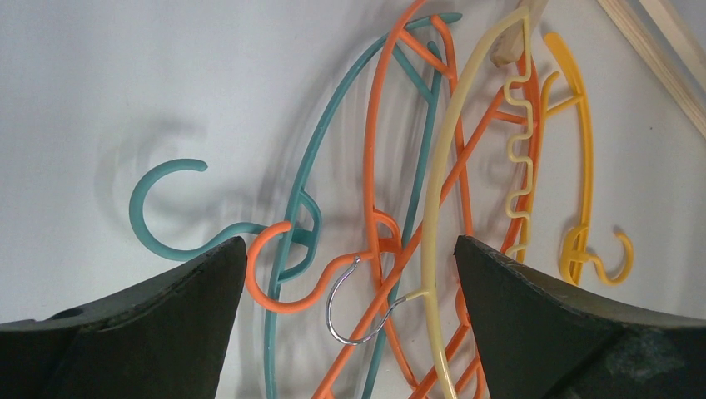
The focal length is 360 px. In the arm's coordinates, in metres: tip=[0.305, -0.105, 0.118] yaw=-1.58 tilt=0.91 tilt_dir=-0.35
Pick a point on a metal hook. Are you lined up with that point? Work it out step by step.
Metal hook: at (366, 338)
Going straight down, the gripper lands at: (296, 222)
Gap right in the picture ≈ 0.037 m
Gap up in the picture ≈ -0.074 m
Picture right, in the arm's axes = (cos(yaw), sin(yaw)) = (cos(-1.58), sin(-1.58)) = (-0.009, -1.000)
Picture up, in the arm's axes = (-sin(yaw), cos(yaw)) = (1.000, -0.009)
Move = gap right · picture right + gap up · picture up = 0.037 · (-0.009, -1.000) + (-0.074) · (1.000, -0.009) = (-0.074, -0.036) m
Target = tip + move = (0.305, -0.105) + (-0.074, -0.036) = (0.231, -0.141) m
Length of the move = √((-0.074)² + (-0.036)²) = 0.082 m
Lined up (within 0.02 m)? 0.082 ≥ 0.02, so no
